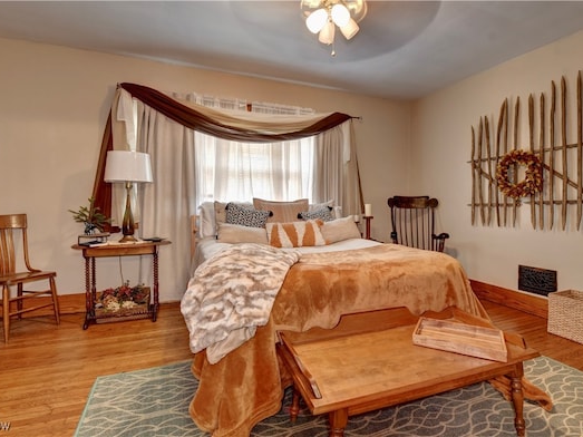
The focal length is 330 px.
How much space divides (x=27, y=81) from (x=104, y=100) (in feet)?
2.02

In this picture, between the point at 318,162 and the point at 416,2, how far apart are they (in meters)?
2.08

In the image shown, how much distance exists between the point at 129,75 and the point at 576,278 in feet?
15.3

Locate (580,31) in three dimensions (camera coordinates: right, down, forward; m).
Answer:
(2.49, -1.61, 2.69)

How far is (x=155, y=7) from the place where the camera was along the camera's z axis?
2556mm

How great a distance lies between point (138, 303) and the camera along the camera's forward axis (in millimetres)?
3206

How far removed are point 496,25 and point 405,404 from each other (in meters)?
2.98

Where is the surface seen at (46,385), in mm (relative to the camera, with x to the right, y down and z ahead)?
(-1418, 969, 2008)

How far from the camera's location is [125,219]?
311 cm

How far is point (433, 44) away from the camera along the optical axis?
299 cm

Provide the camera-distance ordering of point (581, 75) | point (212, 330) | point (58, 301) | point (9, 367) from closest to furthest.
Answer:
point (212, 330), point (9, 367), point (581, 75), point (58, 301)

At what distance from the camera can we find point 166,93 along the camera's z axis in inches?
140

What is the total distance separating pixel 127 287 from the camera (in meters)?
3.27

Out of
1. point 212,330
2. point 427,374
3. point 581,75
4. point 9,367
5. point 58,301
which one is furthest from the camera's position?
point 58,301

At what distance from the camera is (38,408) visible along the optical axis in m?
1.78

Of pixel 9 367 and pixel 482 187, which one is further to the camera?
pixel 482 187

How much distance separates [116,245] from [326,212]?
6.53ft

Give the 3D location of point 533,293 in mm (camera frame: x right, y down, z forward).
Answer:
(2366, 735, 3078)

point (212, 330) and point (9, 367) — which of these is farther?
point (9, 367)

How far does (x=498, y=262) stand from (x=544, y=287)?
53cm

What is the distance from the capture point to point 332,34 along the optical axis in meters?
2.22

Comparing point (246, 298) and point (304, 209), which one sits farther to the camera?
point (304, 209)

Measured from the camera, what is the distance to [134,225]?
10.7 ft
